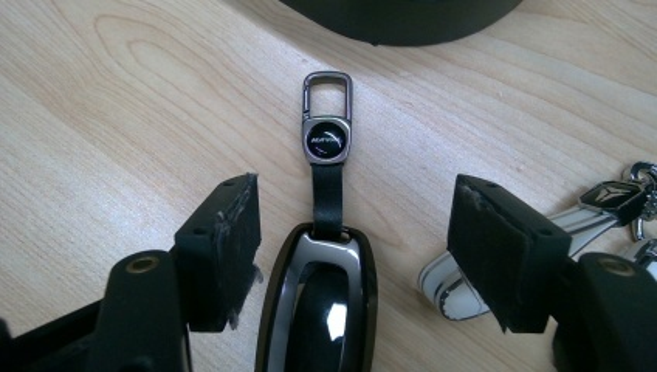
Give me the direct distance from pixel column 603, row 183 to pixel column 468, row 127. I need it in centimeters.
6 cm.

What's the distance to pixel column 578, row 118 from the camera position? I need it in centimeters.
15 cm.

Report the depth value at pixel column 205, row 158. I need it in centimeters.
15 cm.

